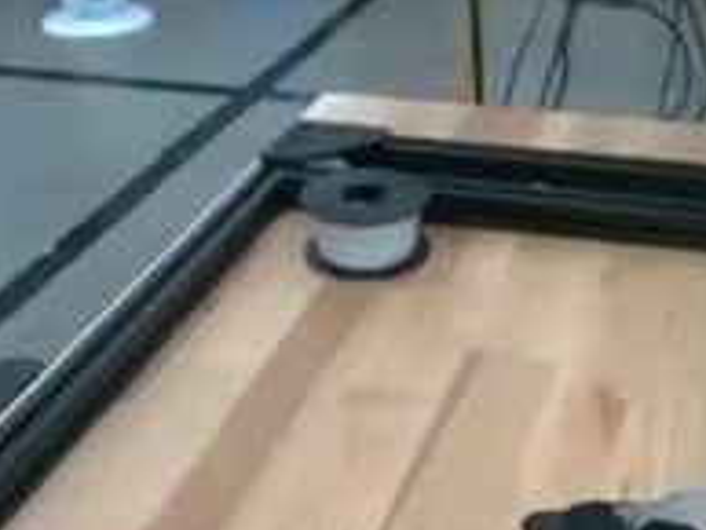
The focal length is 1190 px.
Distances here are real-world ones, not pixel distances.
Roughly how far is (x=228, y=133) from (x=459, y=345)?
2.389m

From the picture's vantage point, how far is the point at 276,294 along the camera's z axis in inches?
24.27

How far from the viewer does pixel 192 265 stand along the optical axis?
614 mm

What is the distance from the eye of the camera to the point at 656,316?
0.571 metres

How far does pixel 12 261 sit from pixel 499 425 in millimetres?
2002

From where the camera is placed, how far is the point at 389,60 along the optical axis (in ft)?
10.966

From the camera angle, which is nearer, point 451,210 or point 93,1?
point 451,210

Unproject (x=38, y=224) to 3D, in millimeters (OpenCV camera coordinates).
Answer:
(-621, -75, 2521)

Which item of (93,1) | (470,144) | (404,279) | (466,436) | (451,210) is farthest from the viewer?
(93,1)

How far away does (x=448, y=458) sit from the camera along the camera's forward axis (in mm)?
483

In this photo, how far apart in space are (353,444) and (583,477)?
9.7 cm

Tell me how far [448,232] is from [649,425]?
20.5cm

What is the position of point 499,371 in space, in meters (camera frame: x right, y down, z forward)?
(0.068, 0.049, 0.537)

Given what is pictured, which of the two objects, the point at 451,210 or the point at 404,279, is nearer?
the point at 404,279

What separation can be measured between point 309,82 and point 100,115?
0.530 metres

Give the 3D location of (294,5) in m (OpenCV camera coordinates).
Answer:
(-0.162, -0.800, 3.828)

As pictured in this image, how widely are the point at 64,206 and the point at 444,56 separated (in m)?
1.215

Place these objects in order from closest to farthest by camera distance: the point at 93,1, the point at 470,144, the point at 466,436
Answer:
the point at 466,436 < the point at 470,144 < the point at 93,1

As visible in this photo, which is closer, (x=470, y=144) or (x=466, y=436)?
(x=466, y=436)

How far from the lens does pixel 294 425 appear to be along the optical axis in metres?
0.512

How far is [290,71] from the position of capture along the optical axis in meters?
3.287

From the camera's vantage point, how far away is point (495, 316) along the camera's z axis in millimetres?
581

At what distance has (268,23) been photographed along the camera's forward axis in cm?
364.7
